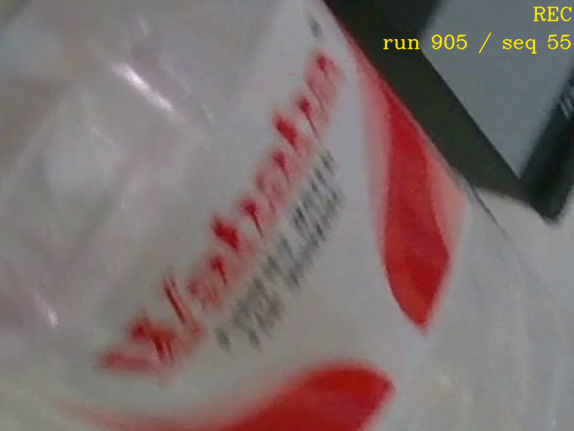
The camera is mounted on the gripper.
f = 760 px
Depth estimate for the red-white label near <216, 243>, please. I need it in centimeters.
7.2
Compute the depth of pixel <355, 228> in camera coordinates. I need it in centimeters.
8.6
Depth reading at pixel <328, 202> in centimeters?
8.2
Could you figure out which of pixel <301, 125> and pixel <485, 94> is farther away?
pixel <485, 94>
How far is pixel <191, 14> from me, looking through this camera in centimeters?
6.8
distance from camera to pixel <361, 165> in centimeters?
8.5
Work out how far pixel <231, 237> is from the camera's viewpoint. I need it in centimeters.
7.3
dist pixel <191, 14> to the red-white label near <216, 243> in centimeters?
2.1
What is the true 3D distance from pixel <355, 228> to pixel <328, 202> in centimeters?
0.6
